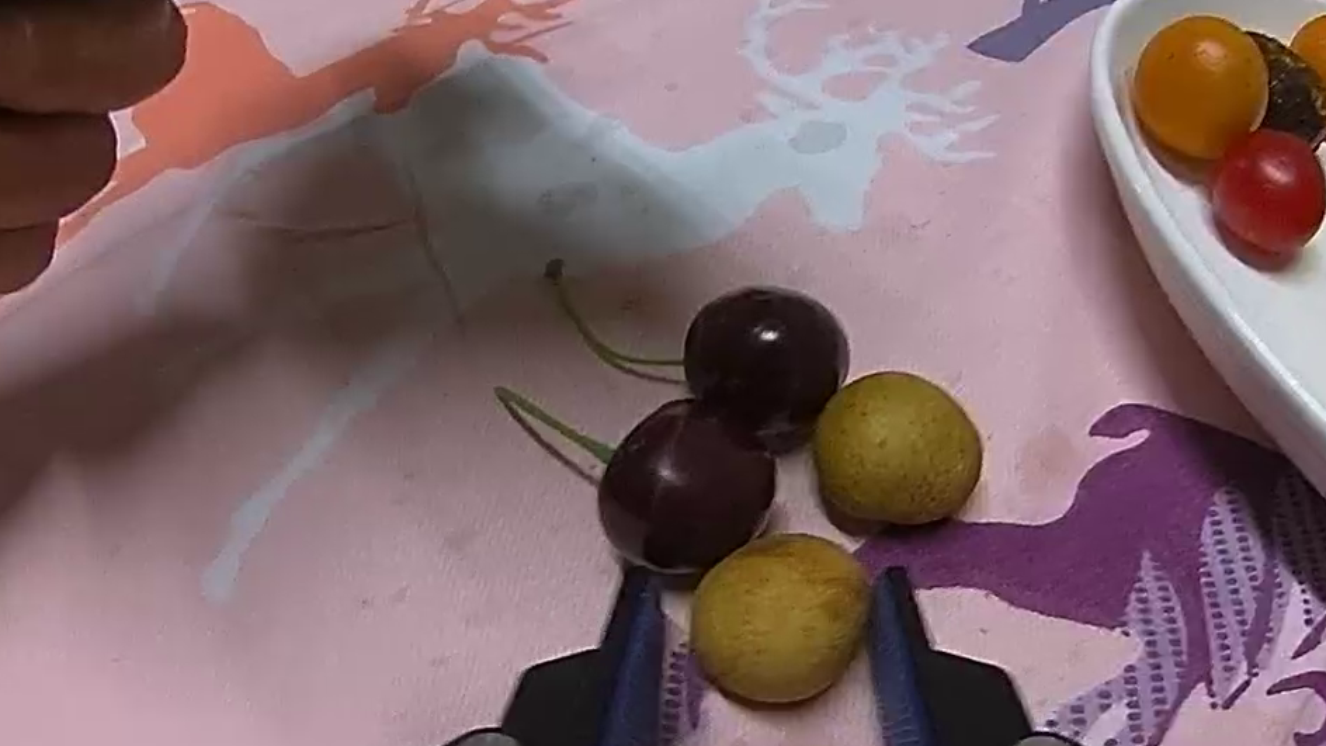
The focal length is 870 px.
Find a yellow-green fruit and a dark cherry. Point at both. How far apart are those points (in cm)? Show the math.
Yellow-green fruit: pixel (781, 607), depth ~ 11.7 cm
Dark cherry: pixel (766, 353), depth ~ 14.0 cm
Difference in the image plane ~ 3.6 cm
Depth difference = 14.0 - 11.7 = 2.3 cm
Distance = sqrt(difference in the image plane**2 + depth difference**2) = sqrt(3.6**2 + 2.3**2) = 4.3 cm
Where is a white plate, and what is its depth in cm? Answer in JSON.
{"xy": [1305, 340], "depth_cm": 17.2}
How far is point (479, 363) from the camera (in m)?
0.16
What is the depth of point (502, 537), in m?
0.14
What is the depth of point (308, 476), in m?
0.14
